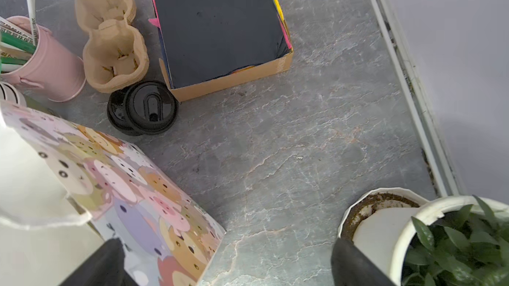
Between saying the glossy plastic lid located at (150, 101) is on the photo's right and saying it is on the photo's left, which is accurate, the first or the second?
Answer: the second
If only the gripper can be moved, which way, left or right, should it go in the camera image to line up with the glossy plastic lid located at (150, 101)?
Answer: left
